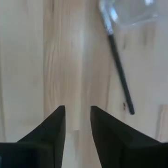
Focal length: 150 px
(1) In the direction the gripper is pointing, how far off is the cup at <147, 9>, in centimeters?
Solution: Approx. 9 cm.
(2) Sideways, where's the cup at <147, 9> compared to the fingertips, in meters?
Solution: 0.08 m to the right.
